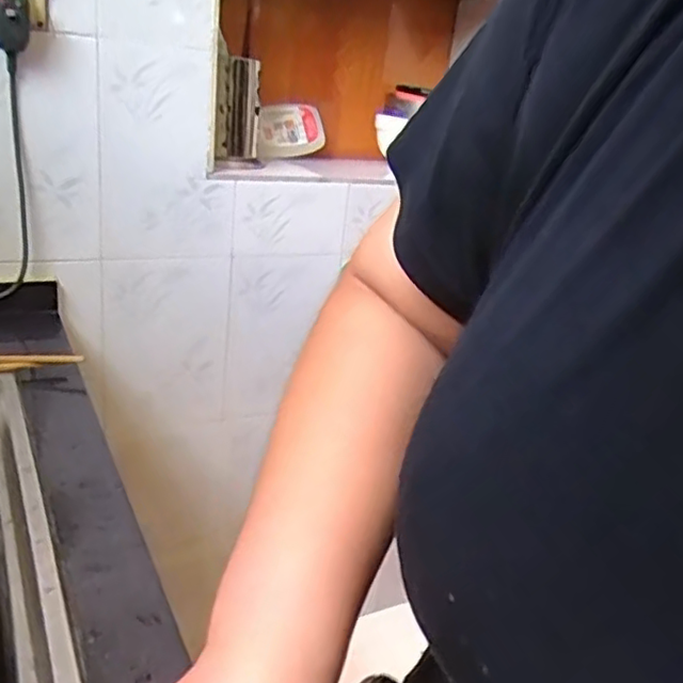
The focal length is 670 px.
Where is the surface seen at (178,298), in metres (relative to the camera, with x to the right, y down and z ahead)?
(-0.259, -0.069, 1.072)

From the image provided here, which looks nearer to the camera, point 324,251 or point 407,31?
point 324,251

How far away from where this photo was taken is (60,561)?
50.6 cm

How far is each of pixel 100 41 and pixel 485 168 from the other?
2.619 ft

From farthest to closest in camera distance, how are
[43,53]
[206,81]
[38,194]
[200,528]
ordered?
1. [200,528]
2. [206,81]
3. [38,194]
4. [43,53]

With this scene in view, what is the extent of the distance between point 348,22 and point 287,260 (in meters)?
0.498

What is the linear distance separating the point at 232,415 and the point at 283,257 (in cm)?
30.2

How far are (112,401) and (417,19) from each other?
37.80 inches

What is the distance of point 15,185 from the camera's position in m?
0.894

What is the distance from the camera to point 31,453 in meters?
0.632

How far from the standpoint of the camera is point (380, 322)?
12.70 inches

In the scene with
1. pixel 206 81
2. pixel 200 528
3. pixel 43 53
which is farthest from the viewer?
pixel 200 528

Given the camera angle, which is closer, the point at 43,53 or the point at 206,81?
the point at 43,53

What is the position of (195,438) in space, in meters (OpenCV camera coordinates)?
(-0.256, 0.170, 1.185)

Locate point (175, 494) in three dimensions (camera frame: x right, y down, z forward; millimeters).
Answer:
(-296, 273, 1204)

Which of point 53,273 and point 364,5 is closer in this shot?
point 53,273

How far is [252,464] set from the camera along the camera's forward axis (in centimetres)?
129.5

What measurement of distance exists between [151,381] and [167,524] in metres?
0.294

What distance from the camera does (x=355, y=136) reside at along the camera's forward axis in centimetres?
133.4

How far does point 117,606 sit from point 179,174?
2.599 feet

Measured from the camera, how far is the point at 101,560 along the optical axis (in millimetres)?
517

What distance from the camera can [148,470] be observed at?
1.150 metres

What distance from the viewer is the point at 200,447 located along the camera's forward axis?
3.936ft
